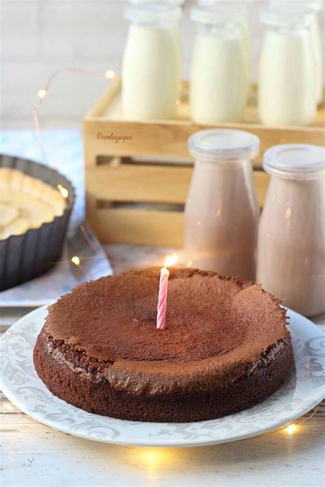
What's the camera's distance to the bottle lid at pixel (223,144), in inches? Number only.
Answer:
40.9
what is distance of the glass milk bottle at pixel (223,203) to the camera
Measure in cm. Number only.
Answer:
104.7
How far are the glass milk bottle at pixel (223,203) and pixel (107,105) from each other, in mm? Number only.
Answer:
220
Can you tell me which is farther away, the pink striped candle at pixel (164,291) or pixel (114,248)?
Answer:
pixel (114,248)
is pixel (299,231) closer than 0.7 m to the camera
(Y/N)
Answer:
N
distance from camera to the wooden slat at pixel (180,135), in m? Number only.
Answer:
1.138
